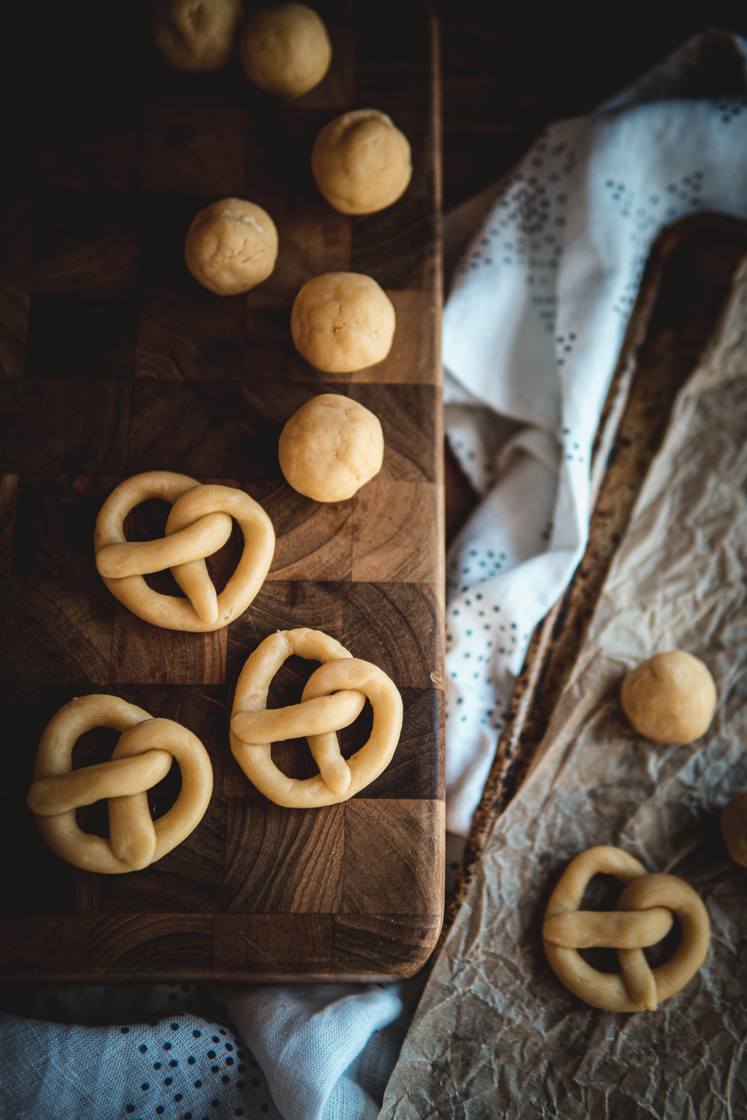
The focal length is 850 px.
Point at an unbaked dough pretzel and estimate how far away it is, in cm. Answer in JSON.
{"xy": [118, 785], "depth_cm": 28.3}
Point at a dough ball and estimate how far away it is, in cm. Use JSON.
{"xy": [361, 161], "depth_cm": 31.7}
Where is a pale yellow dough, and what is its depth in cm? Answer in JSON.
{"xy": [314, 720], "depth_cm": 29.0}
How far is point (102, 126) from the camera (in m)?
0.342
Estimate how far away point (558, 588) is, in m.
0.361
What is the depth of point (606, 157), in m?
0.382
